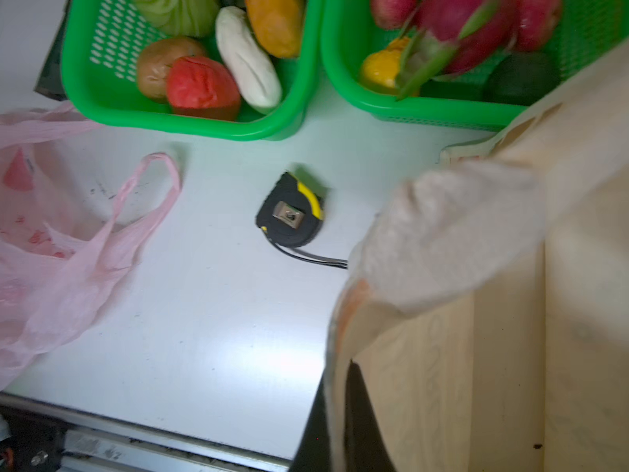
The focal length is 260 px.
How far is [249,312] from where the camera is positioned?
1.107ft

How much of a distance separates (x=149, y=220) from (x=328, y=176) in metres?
0.240

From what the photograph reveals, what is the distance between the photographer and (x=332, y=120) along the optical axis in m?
0.326

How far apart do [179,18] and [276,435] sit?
1.522 feet

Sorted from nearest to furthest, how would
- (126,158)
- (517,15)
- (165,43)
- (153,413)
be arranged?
(517,15) < (165,43) < (153,413) < (126,158)

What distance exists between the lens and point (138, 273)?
1.230 ft

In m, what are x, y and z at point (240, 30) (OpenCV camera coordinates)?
(-0.082, -0.217, 0.303)

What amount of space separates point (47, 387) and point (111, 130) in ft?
1.091

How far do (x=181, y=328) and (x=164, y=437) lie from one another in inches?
4.85

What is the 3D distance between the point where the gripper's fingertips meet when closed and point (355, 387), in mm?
18

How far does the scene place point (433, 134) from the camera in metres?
0.298

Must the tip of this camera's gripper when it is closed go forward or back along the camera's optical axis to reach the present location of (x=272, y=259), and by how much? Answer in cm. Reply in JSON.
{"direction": "forward", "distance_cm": 23.9}

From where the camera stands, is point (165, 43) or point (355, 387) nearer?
point (355, 387)

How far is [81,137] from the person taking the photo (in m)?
0.409

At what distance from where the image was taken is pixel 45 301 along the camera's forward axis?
33.8 centimetres

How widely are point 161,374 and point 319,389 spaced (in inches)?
14.13

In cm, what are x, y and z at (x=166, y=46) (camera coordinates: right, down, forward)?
(-16.6, -20.3, 31.5)

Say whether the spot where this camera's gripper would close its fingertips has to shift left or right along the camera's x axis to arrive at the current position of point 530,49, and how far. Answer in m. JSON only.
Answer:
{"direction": "right", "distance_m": 0.209}

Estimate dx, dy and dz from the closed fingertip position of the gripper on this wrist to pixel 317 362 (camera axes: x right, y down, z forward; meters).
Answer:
(-0.003, 0.091, 0.219)

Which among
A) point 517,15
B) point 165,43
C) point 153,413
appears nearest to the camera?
point 517,15

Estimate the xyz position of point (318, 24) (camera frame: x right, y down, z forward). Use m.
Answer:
(0.005, -0.176, 0.232)

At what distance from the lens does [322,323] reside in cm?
31.6

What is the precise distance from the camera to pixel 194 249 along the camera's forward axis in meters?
0.359

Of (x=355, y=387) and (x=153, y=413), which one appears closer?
(x=355, y=387)

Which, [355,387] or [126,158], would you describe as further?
[126,158]

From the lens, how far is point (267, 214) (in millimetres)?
304

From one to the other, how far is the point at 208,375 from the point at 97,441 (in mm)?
165
